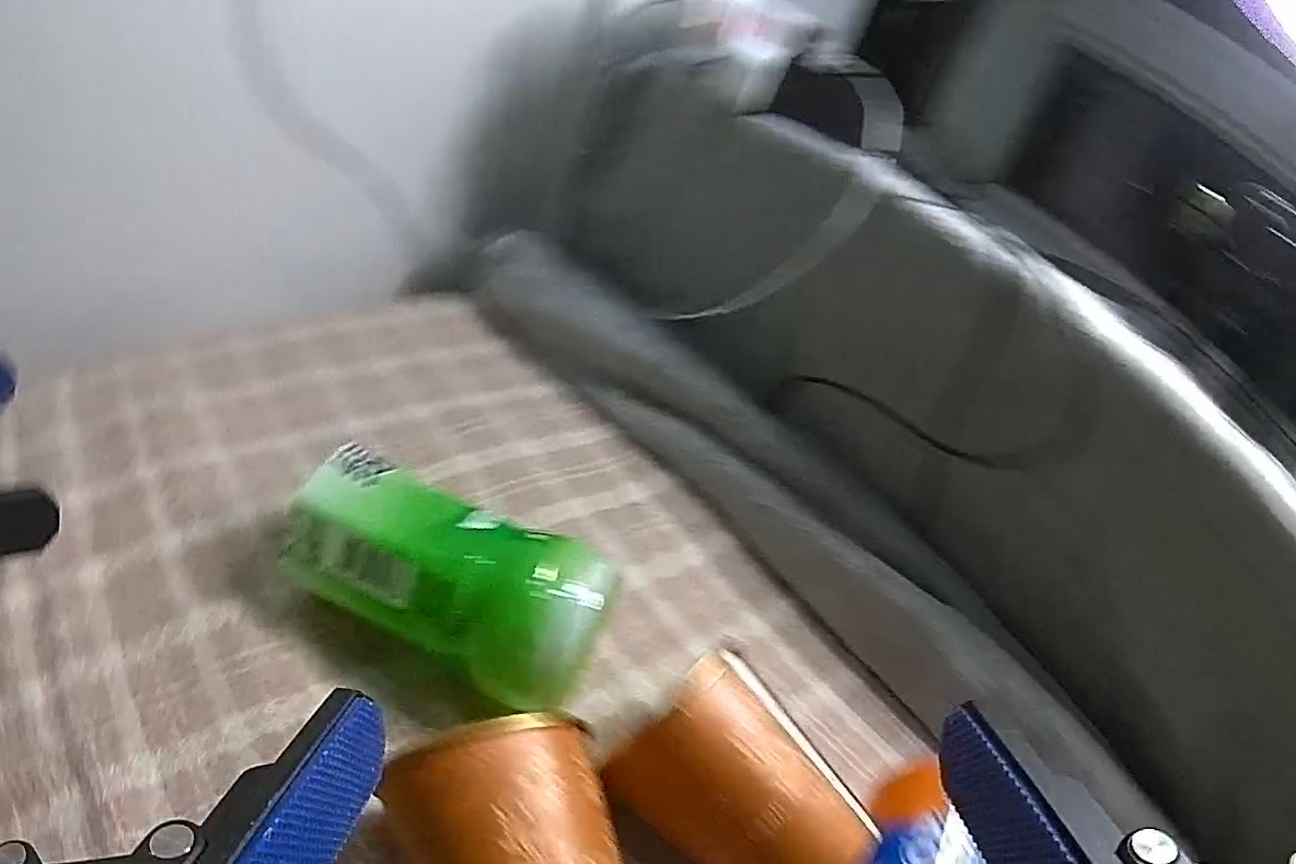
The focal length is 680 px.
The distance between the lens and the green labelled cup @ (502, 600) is 22 cm.
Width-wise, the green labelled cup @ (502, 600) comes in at 5 cm.
